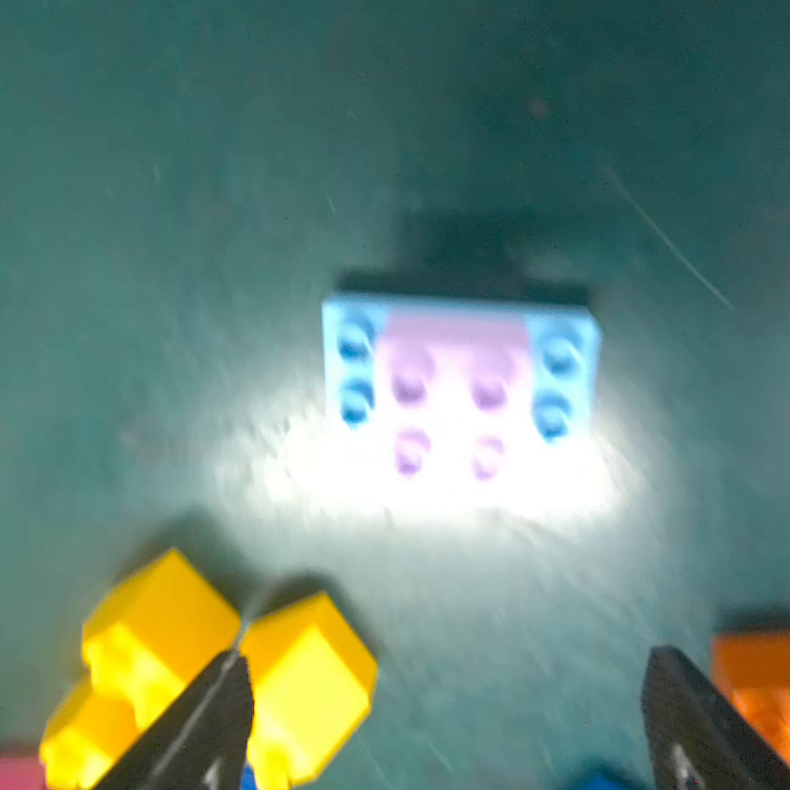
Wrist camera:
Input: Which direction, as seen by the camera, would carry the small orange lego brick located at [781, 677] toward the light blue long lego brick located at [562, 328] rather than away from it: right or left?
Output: left
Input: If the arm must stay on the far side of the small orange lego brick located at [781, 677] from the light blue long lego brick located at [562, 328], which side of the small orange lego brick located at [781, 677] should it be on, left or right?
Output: right
